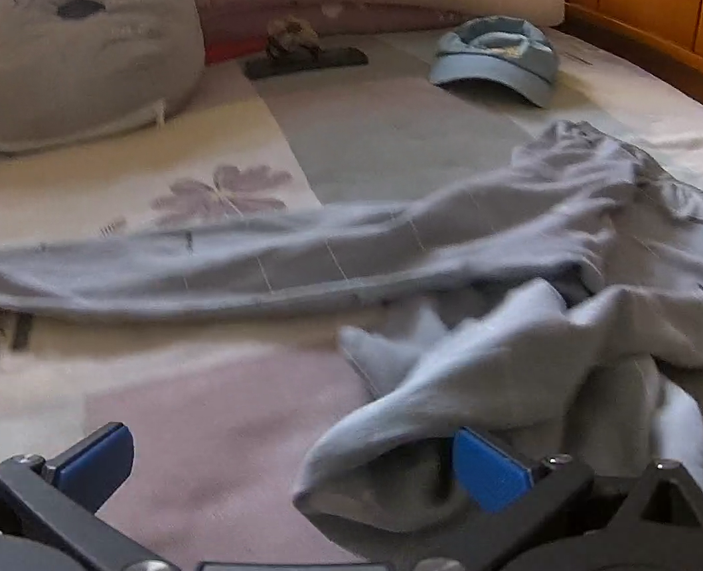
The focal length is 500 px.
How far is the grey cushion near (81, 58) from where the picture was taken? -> 0.45 metres
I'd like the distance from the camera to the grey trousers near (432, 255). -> 0.29 metres
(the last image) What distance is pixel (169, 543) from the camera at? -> 0.17 metres
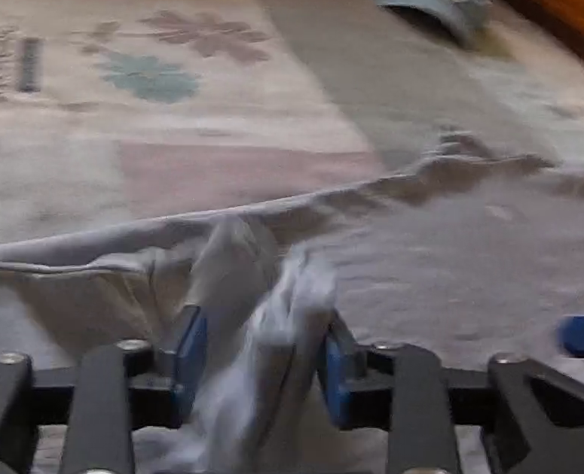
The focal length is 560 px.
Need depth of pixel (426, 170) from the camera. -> 0.36 metres
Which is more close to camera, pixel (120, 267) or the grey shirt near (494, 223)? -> Pixel (120, 267)
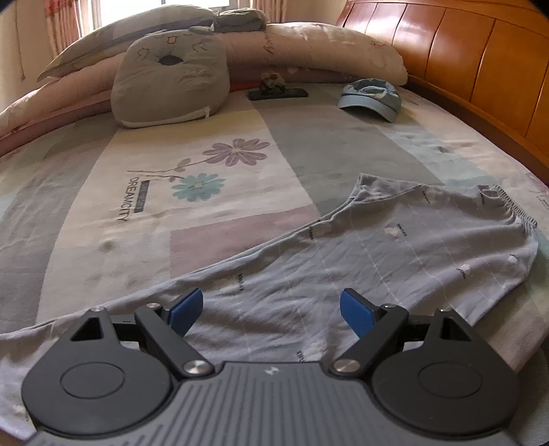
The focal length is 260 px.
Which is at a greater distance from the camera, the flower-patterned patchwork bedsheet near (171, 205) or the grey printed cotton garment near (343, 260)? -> The flower-patterned patchwork bedsheet
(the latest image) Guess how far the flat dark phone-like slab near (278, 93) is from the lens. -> 0.62 metres
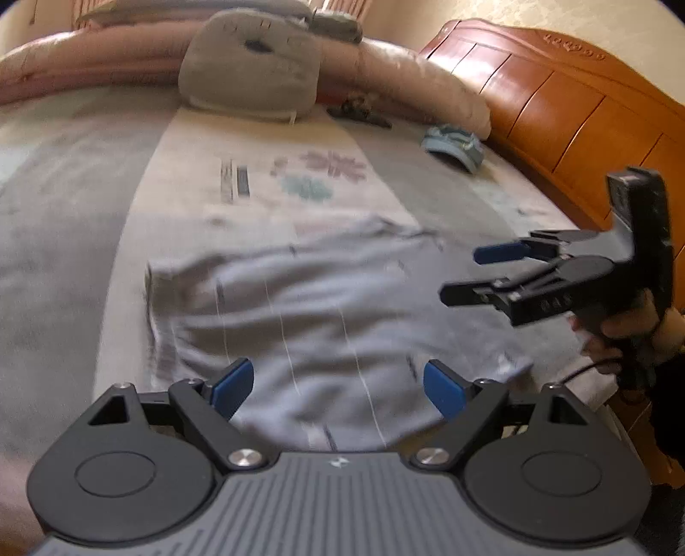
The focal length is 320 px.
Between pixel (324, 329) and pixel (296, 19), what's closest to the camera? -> Pixel (324, 329)
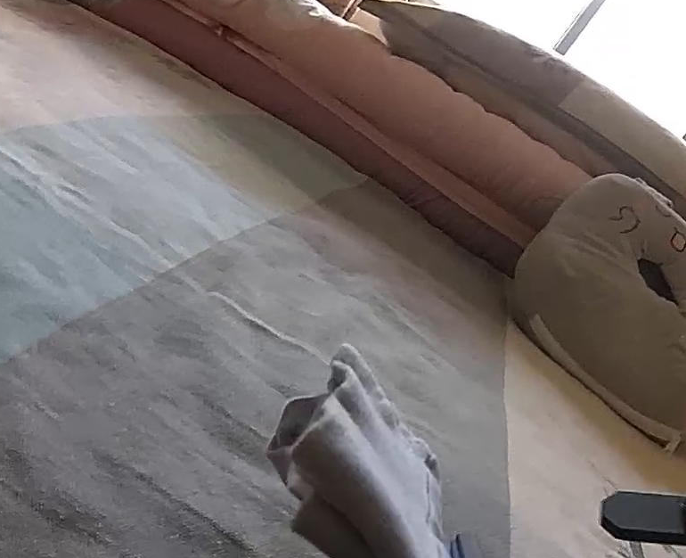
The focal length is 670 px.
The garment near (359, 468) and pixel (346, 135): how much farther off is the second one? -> 0.84 metres
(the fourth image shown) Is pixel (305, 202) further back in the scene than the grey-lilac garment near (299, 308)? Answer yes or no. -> Yes
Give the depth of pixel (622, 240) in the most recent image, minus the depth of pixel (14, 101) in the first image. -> 0.34 metres
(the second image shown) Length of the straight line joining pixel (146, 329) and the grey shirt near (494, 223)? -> 0.25 metres
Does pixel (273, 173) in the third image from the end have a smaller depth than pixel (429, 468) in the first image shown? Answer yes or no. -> No
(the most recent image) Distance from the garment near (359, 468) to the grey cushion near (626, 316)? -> 0.68 metres
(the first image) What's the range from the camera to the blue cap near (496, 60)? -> 0.54 metres
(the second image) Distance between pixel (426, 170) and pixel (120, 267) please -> 0.22 metres
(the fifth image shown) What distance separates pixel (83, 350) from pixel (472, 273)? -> 0.59 metres
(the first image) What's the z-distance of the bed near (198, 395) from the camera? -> 0.23 metres
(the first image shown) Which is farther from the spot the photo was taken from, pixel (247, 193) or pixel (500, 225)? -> Pixel (247, 193)
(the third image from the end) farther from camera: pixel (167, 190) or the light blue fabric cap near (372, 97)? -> The light blue fabric cap near (372, 97)
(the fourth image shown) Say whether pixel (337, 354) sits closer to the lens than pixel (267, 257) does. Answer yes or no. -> Yes
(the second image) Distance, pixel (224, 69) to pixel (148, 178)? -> 0.16 metres
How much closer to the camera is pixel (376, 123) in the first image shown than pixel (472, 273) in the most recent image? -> 0.33 metres
